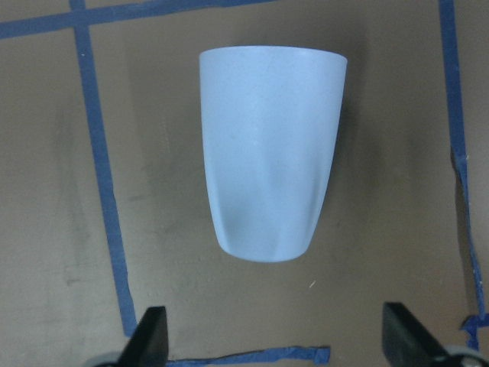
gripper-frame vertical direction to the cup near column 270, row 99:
up
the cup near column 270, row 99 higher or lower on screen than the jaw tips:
higher
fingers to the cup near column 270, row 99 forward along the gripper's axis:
1cm
